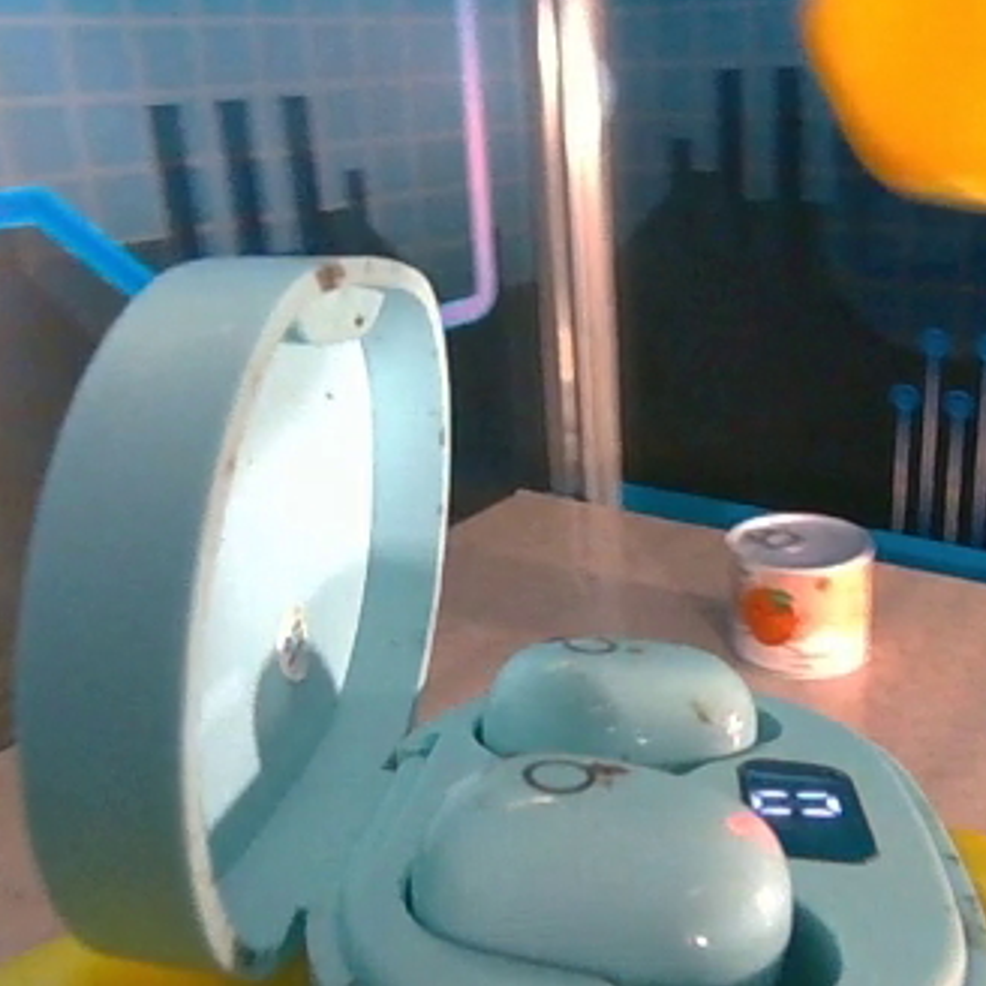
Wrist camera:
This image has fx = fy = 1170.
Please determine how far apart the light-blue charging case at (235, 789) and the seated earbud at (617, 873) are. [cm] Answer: Approximately 2.7 cm.
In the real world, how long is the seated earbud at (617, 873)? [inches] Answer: Best guess, 0.8 in.
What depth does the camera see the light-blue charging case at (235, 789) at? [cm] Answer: Around 7.3 cm.
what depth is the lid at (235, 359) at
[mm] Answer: It's 58 mm away.
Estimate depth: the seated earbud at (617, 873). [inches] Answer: 2.4 in.
